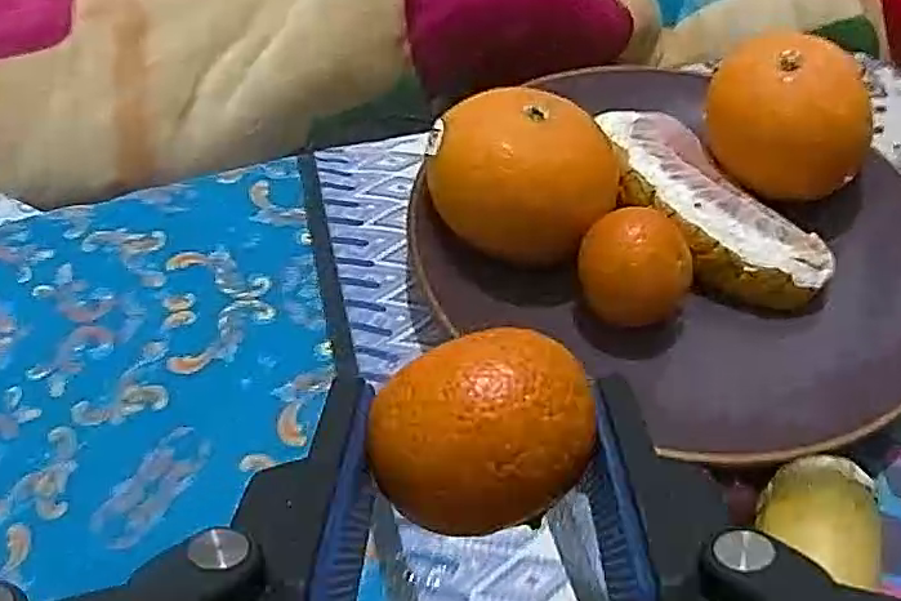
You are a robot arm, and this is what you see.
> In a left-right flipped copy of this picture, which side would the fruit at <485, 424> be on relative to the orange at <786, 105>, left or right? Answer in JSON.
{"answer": "right"}
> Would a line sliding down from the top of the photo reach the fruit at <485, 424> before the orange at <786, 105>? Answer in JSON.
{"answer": "no"}
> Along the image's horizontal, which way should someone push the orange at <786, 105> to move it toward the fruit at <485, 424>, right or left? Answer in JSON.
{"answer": "left"}
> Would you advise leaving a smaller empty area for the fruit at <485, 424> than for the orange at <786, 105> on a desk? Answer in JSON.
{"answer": "yes"}
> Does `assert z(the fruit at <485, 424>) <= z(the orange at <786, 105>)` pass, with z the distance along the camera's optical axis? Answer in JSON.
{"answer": "yes"}
